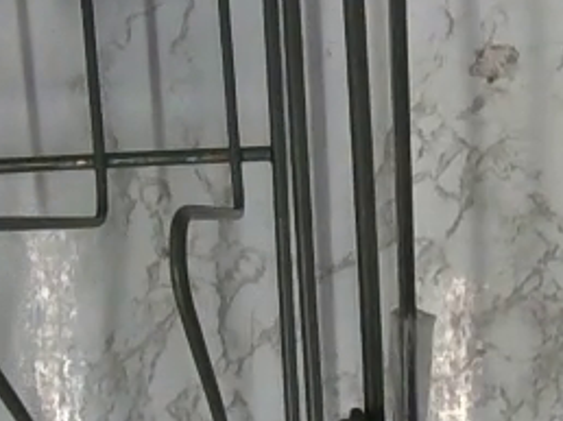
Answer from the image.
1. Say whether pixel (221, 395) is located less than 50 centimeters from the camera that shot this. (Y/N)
Y
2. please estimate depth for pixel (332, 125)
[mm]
222 millimeters
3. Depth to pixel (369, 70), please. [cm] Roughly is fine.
22 centimeters
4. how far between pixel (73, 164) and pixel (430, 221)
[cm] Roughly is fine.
9 centimeters
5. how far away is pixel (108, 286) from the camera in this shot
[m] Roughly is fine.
0.23 meters
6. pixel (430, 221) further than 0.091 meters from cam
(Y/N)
Y
